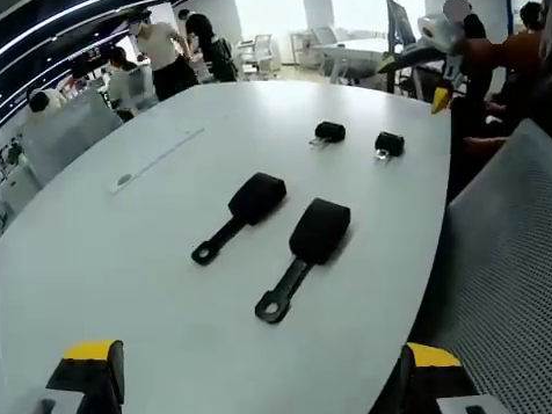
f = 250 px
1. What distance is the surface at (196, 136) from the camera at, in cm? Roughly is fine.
~55cm
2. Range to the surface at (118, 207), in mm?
~392mm
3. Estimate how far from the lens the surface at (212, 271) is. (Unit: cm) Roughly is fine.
~27cm
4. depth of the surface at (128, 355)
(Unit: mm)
~197mm
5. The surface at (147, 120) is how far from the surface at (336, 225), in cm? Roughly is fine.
~78cm
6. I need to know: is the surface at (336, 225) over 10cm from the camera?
yes
